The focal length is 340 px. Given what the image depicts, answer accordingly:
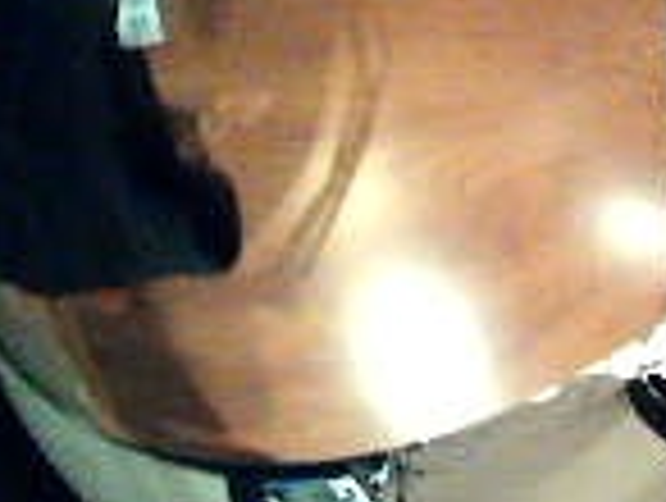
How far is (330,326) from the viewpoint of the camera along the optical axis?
315 mm

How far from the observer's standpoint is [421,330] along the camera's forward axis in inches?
12.55

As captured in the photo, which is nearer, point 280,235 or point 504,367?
point 280,235

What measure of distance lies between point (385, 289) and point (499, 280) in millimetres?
100

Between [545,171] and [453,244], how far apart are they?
0.103 m

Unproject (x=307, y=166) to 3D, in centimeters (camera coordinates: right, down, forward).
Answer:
(-1.9, -5.8, 26.3)

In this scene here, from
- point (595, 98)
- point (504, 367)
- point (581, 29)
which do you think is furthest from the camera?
point (504, 367)

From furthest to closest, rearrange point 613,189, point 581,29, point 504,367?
point 504,367, point 613,189, point 581,29

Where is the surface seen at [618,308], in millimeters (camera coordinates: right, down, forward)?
(299, 99, 327)

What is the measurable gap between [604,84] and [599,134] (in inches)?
2.05

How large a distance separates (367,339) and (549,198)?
7.95 inches

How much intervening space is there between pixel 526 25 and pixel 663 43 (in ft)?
0.631

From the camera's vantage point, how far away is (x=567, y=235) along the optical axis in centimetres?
28.5

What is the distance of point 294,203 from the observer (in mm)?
274

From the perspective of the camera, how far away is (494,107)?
0.239 m

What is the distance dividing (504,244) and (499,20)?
196mm

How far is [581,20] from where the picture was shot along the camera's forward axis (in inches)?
7.85

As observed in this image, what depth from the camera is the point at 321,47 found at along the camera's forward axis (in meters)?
0.229

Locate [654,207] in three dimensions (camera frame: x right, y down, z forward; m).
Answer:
(0.340, -0.012, 0.277)

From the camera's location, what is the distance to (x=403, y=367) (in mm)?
334

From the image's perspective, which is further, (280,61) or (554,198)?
(554,198)

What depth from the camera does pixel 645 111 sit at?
9.14 inches

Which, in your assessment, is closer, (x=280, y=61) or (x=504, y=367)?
(x=280, y=61)
